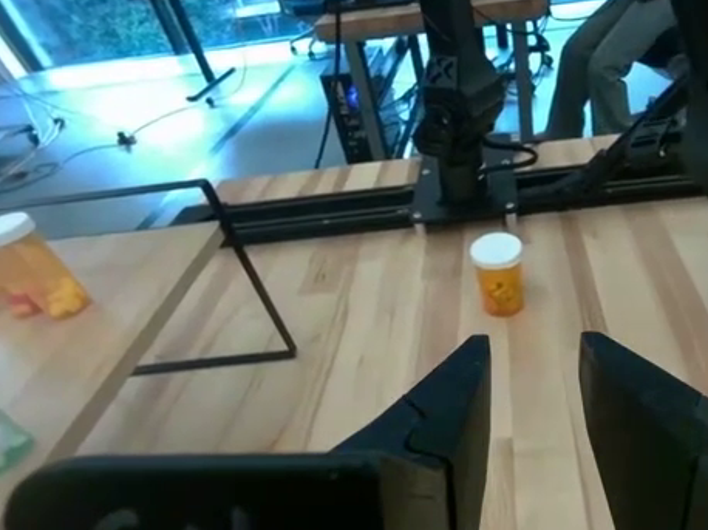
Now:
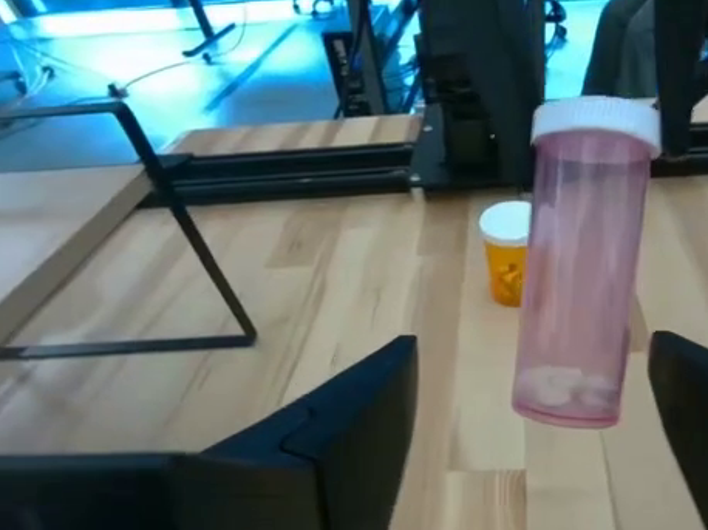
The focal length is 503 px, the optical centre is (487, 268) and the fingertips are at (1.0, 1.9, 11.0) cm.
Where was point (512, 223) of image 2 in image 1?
[497, 250]
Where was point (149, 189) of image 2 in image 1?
[221, 241]
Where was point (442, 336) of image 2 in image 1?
[447, 342]
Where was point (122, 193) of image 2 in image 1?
[205, 247]
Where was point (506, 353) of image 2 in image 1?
[496, 353]
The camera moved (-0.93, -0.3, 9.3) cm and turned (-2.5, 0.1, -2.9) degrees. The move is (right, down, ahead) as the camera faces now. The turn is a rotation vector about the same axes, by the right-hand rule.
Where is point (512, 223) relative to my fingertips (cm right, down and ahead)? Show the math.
Match in image 1: (497, 250)
Lens distortion: small, but there's too little parallax to triangulate reliably
Depth ≈ 34.6 cm
Right of the camera = (x - centre x) · depth / focal length = (512 - 487) · 34.6 / 503 = 1.7 cm
Down from the camera = (y - centre y) · depth / focal length = (223 - 268) · 34.6 / 503 = -3.1 cm
From the fingertips = (right, down, depth) - fingertips = (1.7, -3.1, 34.6) - (1.0, 1.9, 11.0) = (0.7, -5.0, 23.6) cm
Is that point where the fingertips would close? no
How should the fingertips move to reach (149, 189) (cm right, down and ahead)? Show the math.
Match in image 1: (221, 241)
Lens distortion: small
With the camera's turn undone = (221, 241) rotated by (2.5, -0.1, 2.9) degrees = (221, 205)
Shift in x = 221 - 149 = 72 px
Pixels from centre = 221 - 487 = -266 px
Depth = (focal length · move right - pixels from centre · move ahead) / shift = (503 · (-0.93) - (-266) · 9.3) / 72 = (-467.79 - (-2473.8)) / 72 = 2006.01 / 72 = 27.9 cm
Right of the camera ≈ -19.1 cm
Down from the camera ≈ -4.5 cm
From the fingertips = (right, down, depth) - fingertips = (-19.1, -4.5, 27.9) - (1.0, 1.9, 11.0) = (-20.1, -6.4, 16.9) cm
Is that point where the fingertips would close? no
